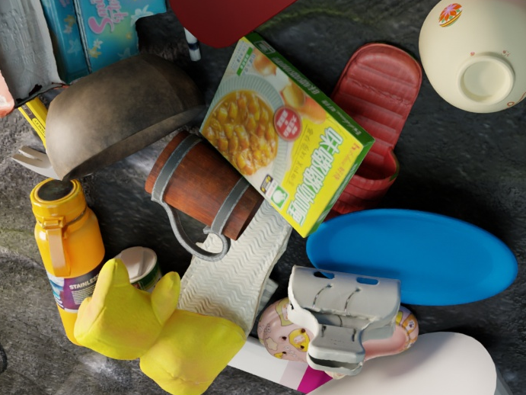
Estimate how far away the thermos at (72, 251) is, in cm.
88.1
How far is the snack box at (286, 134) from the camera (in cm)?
69.6
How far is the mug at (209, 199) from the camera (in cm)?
76.0
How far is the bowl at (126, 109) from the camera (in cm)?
69.7
